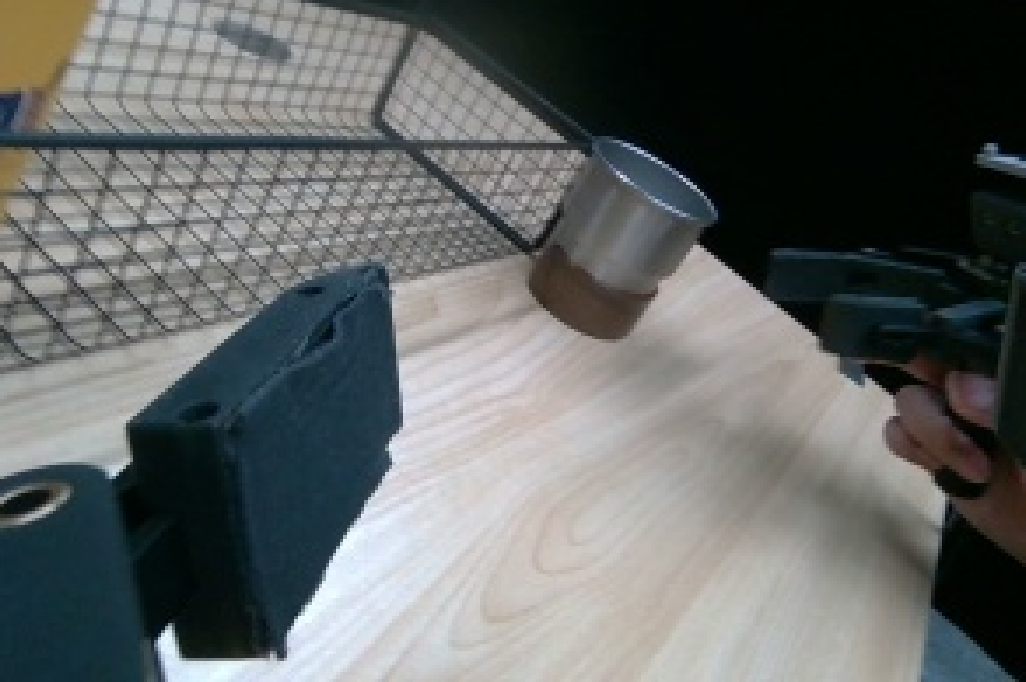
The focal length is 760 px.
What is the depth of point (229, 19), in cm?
50.4
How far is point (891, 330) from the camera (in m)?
0.30
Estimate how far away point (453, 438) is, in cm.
28.2
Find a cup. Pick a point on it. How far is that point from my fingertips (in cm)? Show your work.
Where the fingertips would meet: at (692, 306), depth ≈ 11.2 cm
Cup: at (635, 215), depth ≈ 37.6 cm
Forward = object depth - fingertip depth = 37.6 - 11.2 = 26.4 cm
Right of the fingertips ≈ -0.3 cm
Down from the fingertips ≈ -2.9 cm
Straight-line distance = √(forward² + right² + down²) = √(26.4² + (-0.3)² + (-2.9)²) = 26.6 cm
